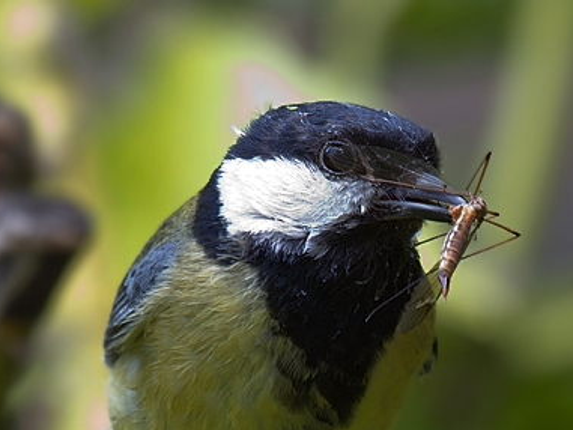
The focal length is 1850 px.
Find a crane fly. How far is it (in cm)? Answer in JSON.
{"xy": [454, 248], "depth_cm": 28.4}
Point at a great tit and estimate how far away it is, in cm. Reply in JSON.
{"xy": [268, 361], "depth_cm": 29.8}
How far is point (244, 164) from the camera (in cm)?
30.6
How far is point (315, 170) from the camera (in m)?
0.298
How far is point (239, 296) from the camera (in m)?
0.303
